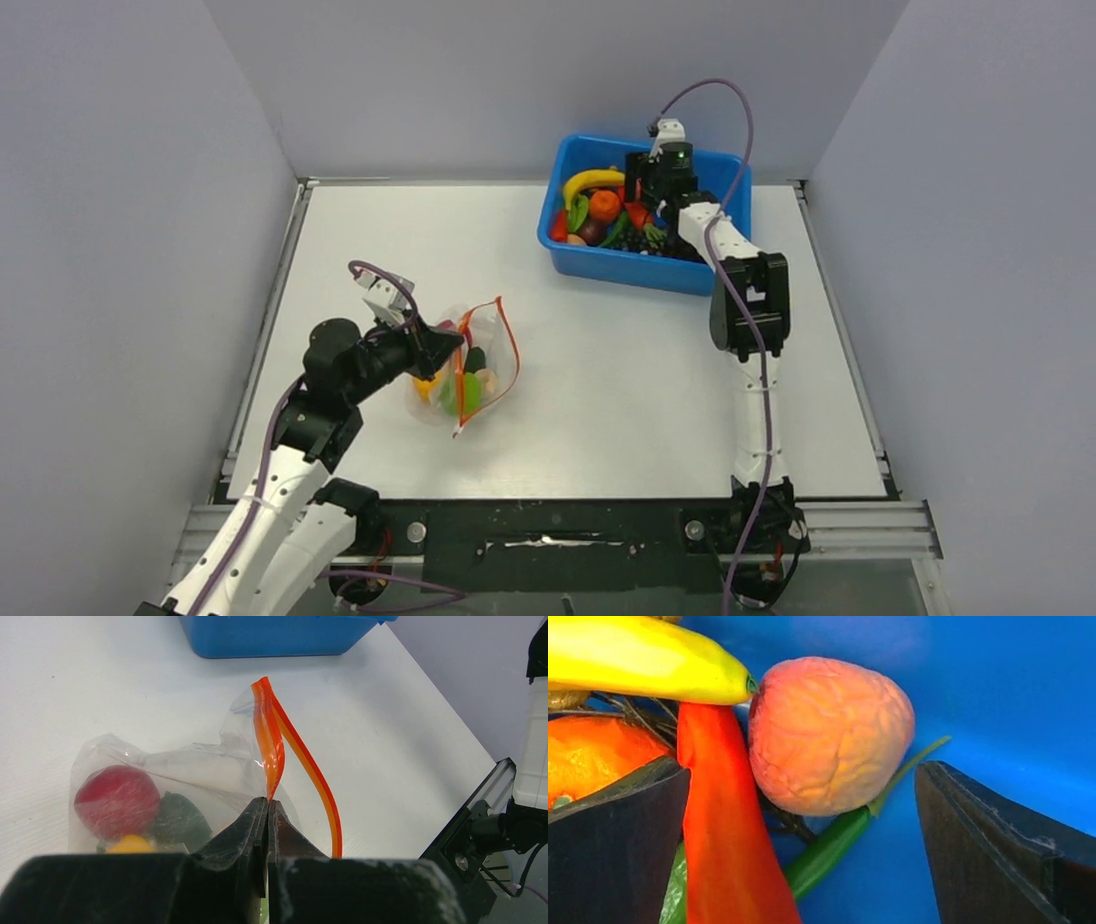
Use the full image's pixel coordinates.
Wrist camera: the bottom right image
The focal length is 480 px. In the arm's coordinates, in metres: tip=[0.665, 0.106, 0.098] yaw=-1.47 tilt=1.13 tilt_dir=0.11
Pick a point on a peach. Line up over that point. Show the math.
Peach: at (829, 737)
Where the gripper would land: (800, 773)
Gap right in the image ≈ 0.009 m
Gap up in the image ≈ 0.012 m
Image right, in the arm's axes = (cos(yaw), sin(yaw)) = (cos(-1.47), sin(-1.47)) = (0.101, -0.995)
Image up, in the arm's axes = (-sin(yaw), cos(yaw)) = (0.995, 0.101)
Move = gap right × image right + gap up × image up = 0.009 × (0.101, -0.995) + 0.012 × (0.995, 0.101) = (0.013, -0.008) m
New position = tip + move = (0.665, 0.106) + (0.013, -0.008) = (0.678, 0.098) m
Length of the move = √(0.013² + (-0.008)²) = 0.015 m
Already lined up (within 0.02 m)? 0.015 < 0.02, so yes
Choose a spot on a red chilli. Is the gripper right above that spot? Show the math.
Red chilli: at (730, 888)
Where the gripper would land: (800, 773)
Gap right in the image ≈ -0.024 m
Gap up in the image ≈ -0.038 m
Image right, in the arm's axes = (cos(yaw), sin(yaw)) = (cos(-1.47), sin(-1.47)) = (0.101, -0.995)
Image up, in the arm's axes = (-sin(yaw), cos(yaw)) = (0.995, 0.101)
Move = gap right × image right + gap up × image up = -0.024 × (0.101, -0.995) + (-0.038) × (0.995, 0.101) = (-0.040, 0.020) m
New position = tip + move = (0.665, 0.106) + (-0.040, 0.020) = (0.625, 0.126) m
Length of the move = √((-0.040)² + 0.020²) = 0.045 m
Lined up (within 0.02 m)? 0.045 ≥ 0.02, so no
